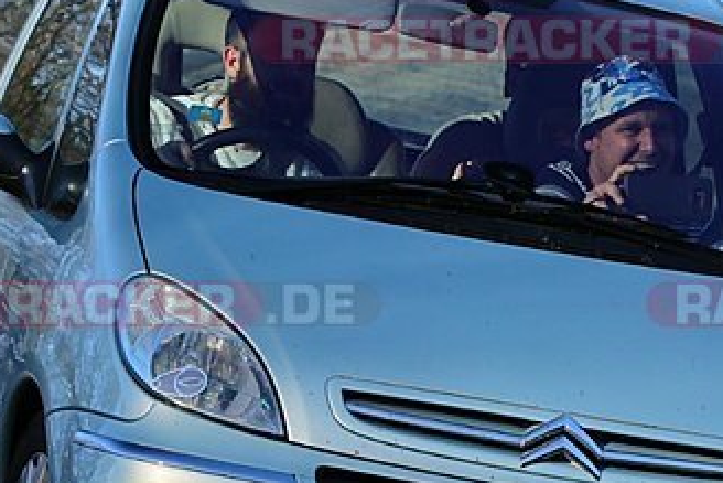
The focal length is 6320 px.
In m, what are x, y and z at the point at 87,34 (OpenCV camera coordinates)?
(-0.60, -0.46, 13.94)

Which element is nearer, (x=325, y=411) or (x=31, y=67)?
(x=325, y=411)

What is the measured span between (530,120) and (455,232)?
131 centimetres

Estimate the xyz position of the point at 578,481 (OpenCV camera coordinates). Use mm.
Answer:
(400, 443, 11628)

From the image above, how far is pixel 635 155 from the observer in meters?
13.9

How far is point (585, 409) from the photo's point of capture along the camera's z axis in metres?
11.8

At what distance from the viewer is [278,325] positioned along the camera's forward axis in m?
11.9

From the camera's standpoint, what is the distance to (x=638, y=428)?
11.9 metres

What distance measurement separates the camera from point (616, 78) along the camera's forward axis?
14109 mm

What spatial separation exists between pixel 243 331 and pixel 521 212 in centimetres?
144

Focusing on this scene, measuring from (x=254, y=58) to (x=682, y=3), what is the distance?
61.8 inches

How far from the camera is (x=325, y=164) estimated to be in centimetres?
1341

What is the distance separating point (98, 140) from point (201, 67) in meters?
0.73

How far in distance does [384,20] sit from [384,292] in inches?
78.4

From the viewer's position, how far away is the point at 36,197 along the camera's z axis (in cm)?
1318

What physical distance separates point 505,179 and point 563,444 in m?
1.93

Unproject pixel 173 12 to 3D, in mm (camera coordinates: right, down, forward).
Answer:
(-410, -498, 13763)

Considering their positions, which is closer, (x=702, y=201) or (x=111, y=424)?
(x=111, y=424)

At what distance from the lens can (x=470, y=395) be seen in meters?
11.7

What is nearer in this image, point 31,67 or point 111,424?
point 111,424

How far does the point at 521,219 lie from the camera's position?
43.1 feet
